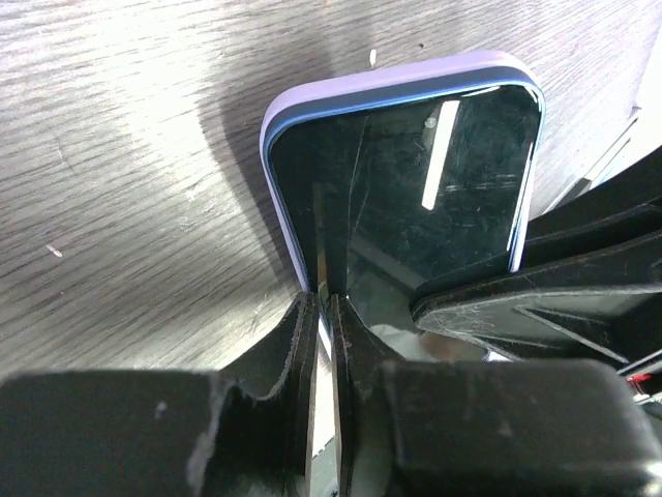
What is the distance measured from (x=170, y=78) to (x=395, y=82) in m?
0.05

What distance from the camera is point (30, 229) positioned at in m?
0.09

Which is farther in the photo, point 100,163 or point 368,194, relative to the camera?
point 368,194

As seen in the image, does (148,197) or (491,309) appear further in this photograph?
(491,309)

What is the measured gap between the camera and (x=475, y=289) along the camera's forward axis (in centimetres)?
14.5

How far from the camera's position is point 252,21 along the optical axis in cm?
10.5

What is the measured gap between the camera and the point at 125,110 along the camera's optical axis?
3.56 inches

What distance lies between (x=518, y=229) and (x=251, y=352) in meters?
0.09

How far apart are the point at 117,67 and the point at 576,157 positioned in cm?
43.5

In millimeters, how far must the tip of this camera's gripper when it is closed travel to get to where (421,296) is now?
37

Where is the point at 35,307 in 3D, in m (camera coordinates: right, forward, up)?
(-0.068, 0.092, -0.013)

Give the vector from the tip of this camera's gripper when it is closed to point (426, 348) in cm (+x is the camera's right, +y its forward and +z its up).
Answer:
(4.5, 3.0, -2.5)

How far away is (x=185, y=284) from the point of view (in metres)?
0.12

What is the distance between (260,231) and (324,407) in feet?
0.39

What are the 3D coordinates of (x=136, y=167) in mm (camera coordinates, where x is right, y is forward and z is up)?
(-47, 97, 20)

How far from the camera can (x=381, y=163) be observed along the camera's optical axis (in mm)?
107

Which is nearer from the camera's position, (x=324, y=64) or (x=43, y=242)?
(x=43, y=242)

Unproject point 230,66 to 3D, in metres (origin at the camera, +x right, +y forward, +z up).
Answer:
(-0.026, 0.105, 0.048)

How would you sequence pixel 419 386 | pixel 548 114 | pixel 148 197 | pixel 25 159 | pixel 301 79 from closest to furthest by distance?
pixel 419 386, pixel 25 159, pixel 148 197, pixel 301 79, pixel 548 114

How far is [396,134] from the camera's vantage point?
0.10 meters

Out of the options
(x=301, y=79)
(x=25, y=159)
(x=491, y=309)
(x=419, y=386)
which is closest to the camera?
(x=419, y=386)

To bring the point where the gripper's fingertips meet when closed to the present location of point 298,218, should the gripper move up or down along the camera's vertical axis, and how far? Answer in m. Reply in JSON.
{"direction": "up", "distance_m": 0.027}

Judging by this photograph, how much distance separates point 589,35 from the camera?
0.30m

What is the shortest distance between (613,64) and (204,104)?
16.83 inches

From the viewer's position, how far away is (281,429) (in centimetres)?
5.1

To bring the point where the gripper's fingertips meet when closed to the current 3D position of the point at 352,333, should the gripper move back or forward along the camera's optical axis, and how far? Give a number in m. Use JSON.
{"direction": "back", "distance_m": 0.051}
